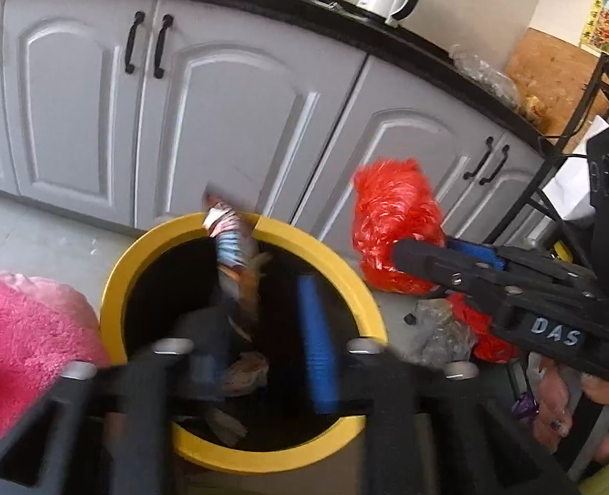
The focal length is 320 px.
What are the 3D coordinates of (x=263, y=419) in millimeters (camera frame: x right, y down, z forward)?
(-52, 253, 410)

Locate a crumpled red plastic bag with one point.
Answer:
(394,220)

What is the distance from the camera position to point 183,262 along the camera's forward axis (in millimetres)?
329

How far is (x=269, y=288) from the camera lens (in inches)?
15.99

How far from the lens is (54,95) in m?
0.459

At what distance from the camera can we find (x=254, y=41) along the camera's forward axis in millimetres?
453

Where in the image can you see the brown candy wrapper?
(233, 251)

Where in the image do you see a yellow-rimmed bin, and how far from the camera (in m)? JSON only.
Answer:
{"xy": [143, 261], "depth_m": 0.267}

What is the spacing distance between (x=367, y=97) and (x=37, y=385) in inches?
24.67

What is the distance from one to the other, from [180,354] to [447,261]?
12.0 centimetres

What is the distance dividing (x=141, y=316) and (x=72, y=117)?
0.537m

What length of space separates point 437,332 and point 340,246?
16.02 inches

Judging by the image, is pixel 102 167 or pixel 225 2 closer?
pixel 225 2

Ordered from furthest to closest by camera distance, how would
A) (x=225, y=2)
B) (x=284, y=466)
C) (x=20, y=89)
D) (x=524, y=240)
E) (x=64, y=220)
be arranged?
(x=524, y=240)
(x=64, y=220)
(x=20, y=89)
(x=225, y=2)
(x=284, y=466)

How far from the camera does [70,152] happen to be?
0.571 metres

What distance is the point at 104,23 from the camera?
0.378m

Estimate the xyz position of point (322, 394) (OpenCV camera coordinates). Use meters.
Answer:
(0.006, 0.039, 0.078)

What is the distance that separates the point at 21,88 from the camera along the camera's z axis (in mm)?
422

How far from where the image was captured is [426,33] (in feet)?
2.917
